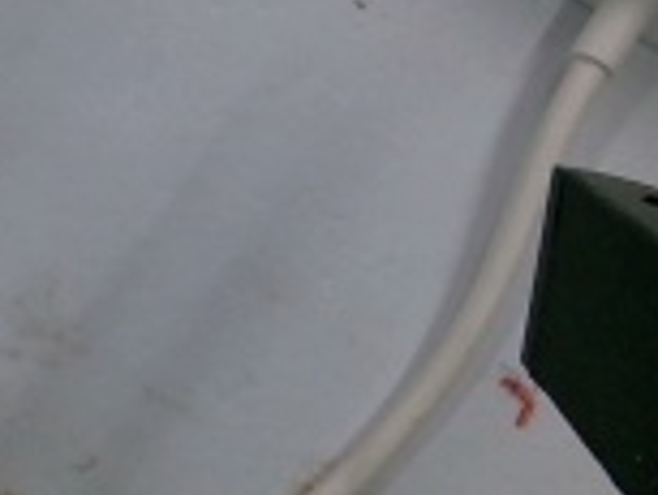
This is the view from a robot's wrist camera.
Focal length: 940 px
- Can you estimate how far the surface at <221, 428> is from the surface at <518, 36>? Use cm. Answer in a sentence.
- The distance of the surface at <518, 36> from the surface at <221, 428> is about 10.9 centimetres.
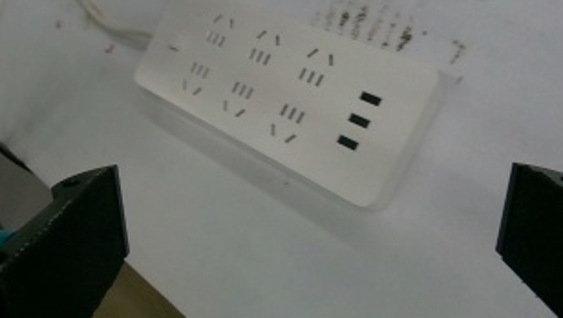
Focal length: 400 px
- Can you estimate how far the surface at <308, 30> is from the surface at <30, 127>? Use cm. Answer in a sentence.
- The distance of the surface at <30, 127> from the surface at <308, 30> is about 32.3 centimetres.
